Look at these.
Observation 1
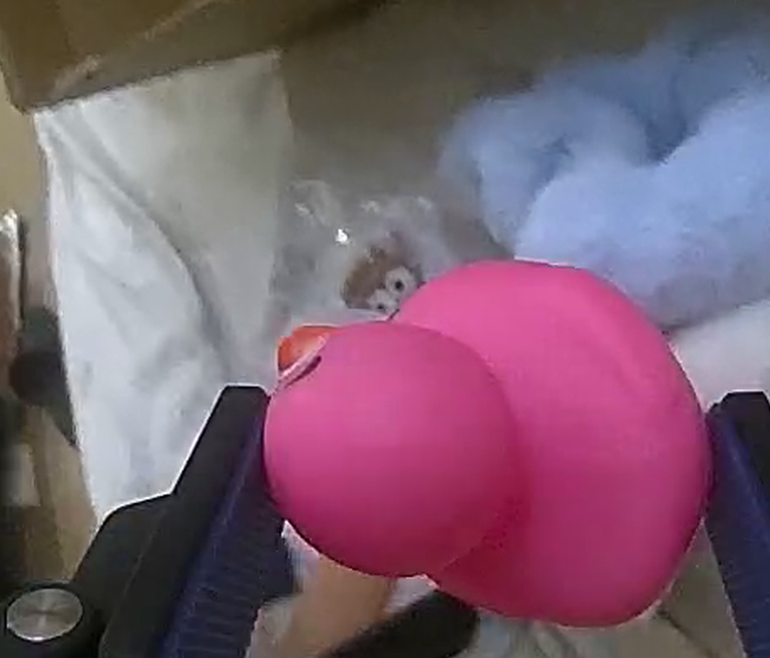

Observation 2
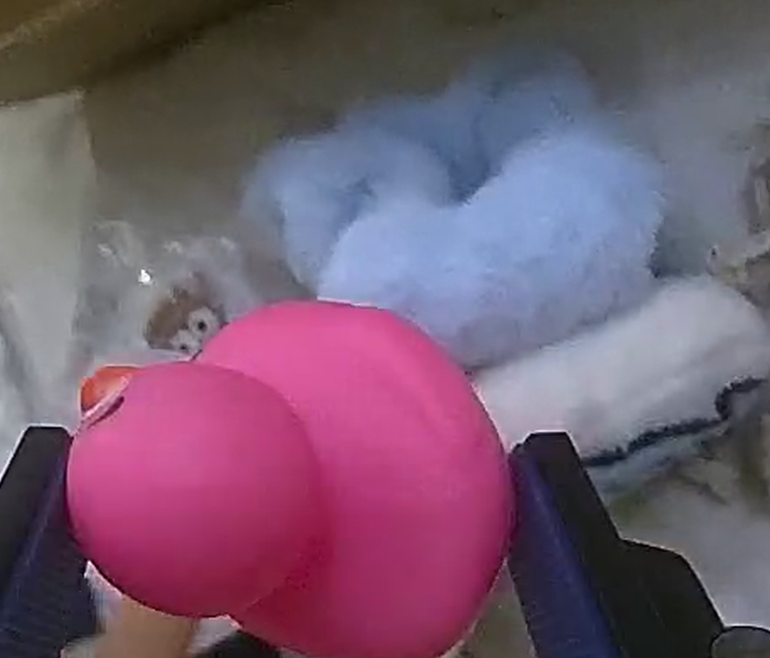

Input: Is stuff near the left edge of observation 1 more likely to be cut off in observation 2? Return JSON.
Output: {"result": "yes"}
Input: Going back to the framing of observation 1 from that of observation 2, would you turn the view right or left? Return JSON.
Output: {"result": "left"}
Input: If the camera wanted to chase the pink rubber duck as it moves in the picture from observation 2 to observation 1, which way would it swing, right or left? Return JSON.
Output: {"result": "right"}
